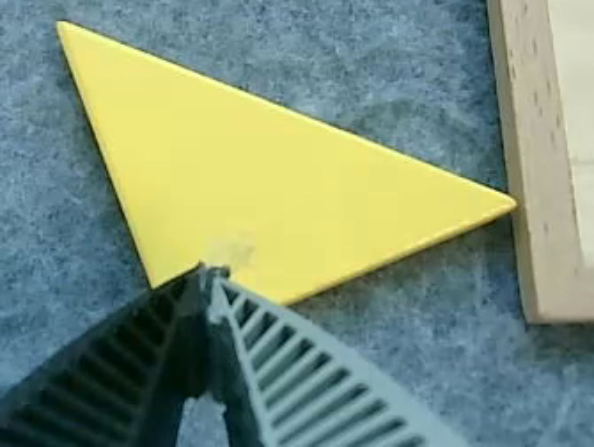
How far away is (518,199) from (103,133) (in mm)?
78

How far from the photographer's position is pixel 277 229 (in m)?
0.144

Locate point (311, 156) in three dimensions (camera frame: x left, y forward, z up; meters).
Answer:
(-0.003, 0.147, 0.012)

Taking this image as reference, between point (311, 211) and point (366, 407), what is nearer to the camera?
point (366, 407)

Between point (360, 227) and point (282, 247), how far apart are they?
0.014 m

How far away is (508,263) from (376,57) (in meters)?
0.048

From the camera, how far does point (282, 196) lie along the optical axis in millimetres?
145

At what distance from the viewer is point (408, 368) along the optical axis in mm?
149

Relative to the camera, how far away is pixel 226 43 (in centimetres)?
16.1

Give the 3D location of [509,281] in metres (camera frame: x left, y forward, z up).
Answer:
(-0.039, 0.152, -0.011)

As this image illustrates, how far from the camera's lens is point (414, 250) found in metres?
0.146

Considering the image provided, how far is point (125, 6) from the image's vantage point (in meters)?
0.162

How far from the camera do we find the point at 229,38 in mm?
161

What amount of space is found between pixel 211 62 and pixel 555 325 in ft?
0.271

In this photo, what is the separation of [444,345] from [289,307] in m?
0.029

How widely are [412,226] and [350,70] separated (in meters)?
0.036

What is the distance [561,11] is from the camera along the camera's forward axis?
0.535ft

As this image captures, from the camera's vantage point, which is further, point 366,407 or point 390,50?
point 390,50

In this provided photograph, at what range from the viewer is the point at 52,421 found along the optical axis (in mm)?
91

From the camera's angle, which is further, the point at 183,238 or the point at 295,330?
the point at 183,238

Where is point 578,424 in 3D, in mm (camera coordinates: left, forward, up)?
(-50, 148, -35)
